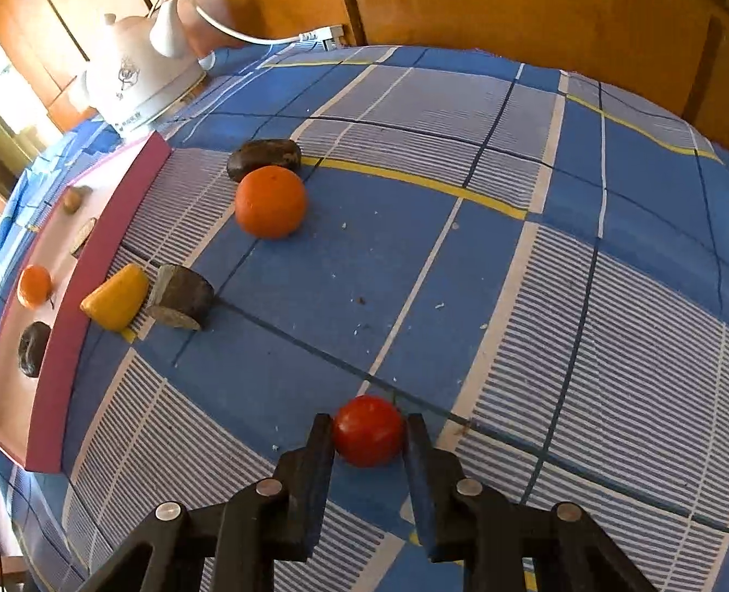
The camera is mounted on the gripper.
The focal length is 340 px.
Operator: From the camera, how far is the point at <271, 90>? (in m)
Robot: 0.287 metres
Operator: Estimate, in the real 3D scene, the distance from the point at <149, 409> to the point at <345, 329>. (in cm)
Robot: 11.6 centimetres
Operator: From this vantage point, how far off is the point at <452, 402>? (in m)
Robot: 0.124 metres
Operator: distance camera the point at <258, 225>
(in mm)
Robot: 167 millimetres
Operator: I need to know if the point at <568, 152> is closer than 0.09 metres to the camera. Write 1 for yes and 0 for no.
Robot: 0
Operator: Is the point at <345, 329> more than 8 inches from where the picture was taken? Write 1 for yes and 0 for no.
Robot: 0
